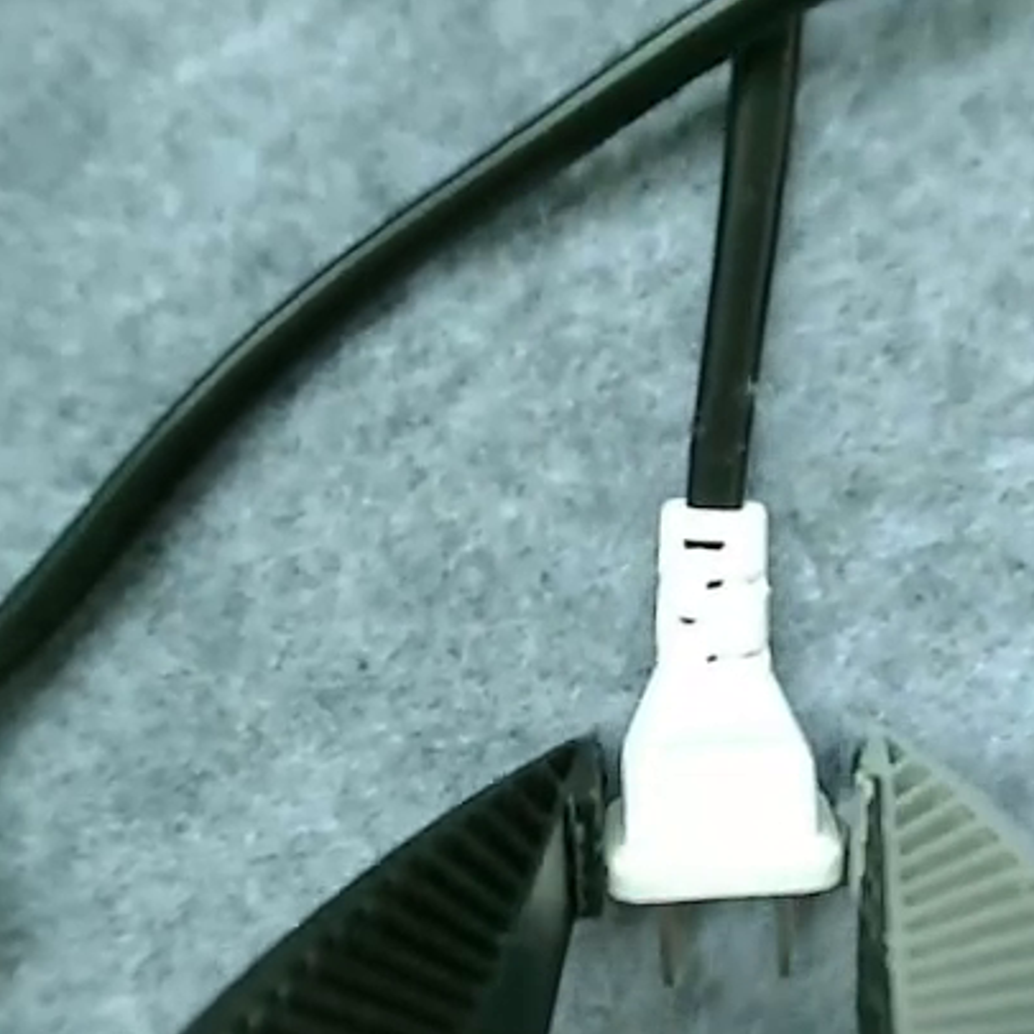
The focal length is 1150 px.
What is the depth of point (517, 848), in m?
0.105
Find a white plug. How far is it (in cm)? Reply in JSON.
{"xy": [721, 815], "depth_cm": 11.1}
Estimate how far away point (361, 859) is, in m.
0.121
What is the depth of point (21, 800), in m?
0.114
